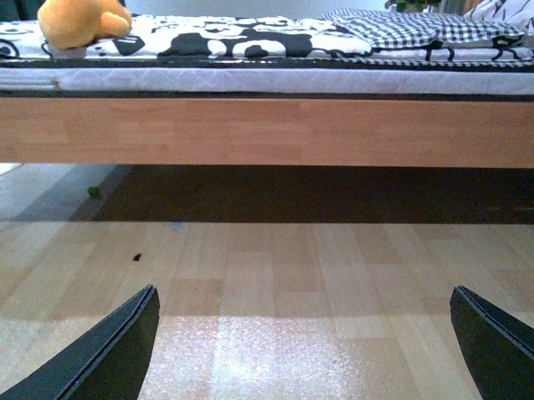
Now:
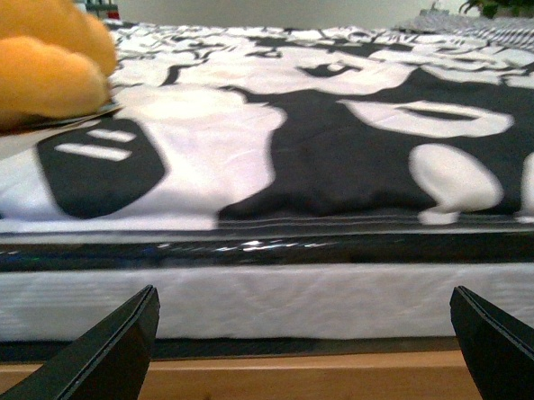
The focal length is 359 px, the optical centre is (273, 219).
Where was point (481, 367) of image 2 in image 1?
on the gripper
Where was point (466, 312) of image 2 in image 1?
on the gripper
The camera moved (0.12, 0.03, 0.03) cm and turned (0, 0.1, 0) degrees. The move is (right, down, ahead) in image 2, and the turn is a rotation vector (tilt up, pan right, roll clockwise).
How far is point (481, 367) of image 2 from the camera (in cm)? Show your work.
In image 1: it moves with the camera, so can't triangulate
Estimated depth: about 8.8 cm
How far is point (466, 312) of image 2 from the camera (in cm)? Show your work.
In image 1: it moves with the camera, so can't triangulate
Estimated depth: about 9.4 cm
